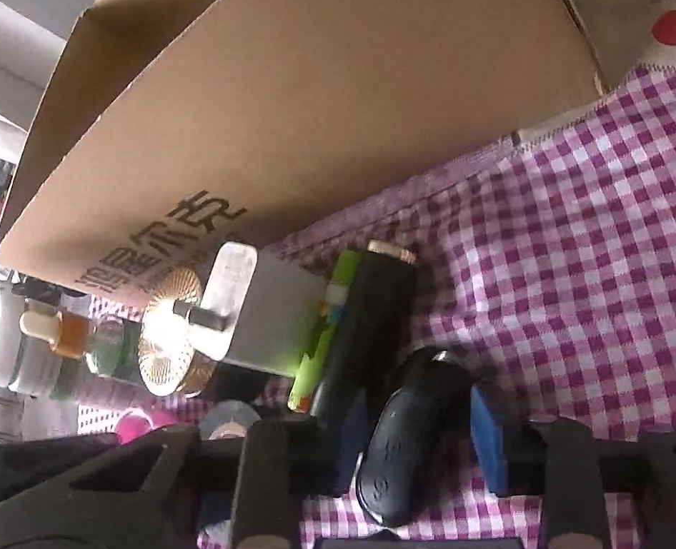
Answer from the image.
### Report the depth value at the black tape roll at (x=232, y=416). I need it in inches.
It's roughly 9 inches from the lens.

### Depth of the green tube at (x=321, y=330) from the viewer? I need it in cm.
Looks like 20 centimeters.

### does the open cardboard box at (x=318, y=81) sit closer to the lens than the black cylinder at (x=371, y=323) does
Yes.

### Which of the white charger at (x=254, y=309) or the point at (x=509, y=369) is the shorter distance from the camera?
The point at (x=509, y=369) is the nearer one.

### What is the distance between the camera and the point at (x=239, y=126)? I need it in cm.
Around 17 centimeters.

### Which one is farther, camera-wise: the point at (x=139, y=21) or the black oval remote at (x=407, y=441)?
It would be the point at (x=139, y=21).

